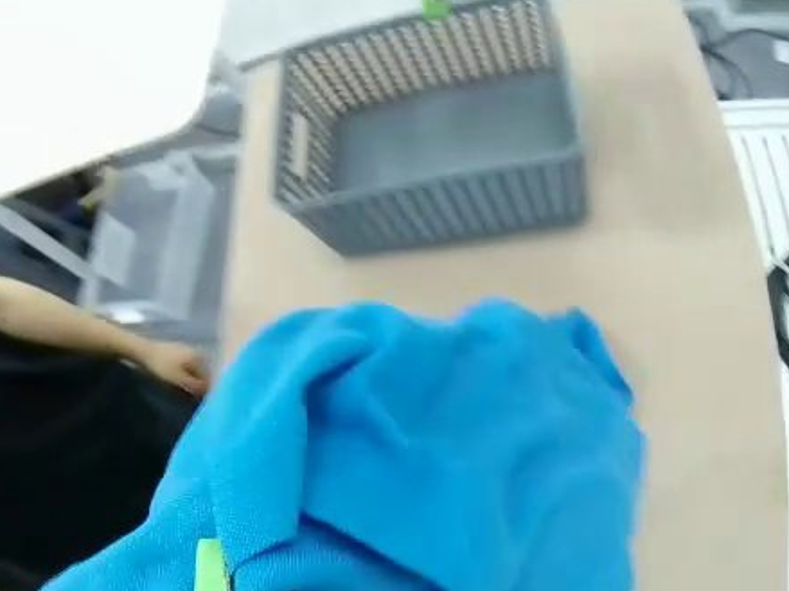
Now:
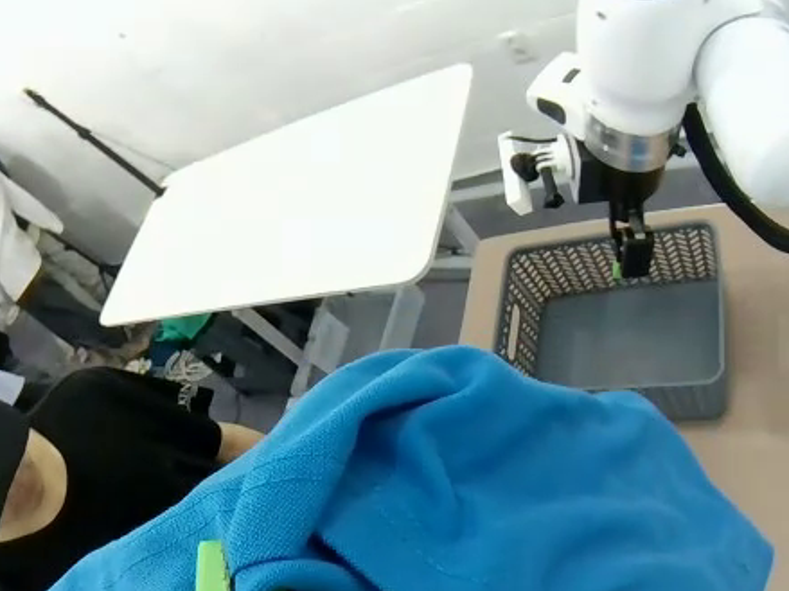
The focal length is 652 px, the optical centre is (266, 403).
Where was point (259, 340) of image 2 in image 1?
[41, 253]
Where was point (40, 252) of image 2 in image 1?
out of view
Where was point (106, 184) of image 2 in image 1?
out of view
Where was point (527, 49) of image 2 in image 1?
out of view
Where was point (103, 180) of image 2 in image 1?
out of view
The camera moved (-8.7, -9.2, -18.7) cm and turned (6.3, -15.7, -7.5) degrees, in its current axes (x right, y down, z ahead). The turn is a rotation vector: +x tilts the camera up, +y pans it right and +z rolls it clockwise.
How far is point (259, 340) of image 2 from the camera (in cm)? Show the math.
Same point in image 1: (41, 253)
Lens distortion: too large to triangulate
Depth ≈ 249.2 cm
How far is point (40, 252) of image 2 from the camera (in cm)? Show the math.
Same point in image 1: out of view, so can't triangulate
Depth ≈ 299.9 cm
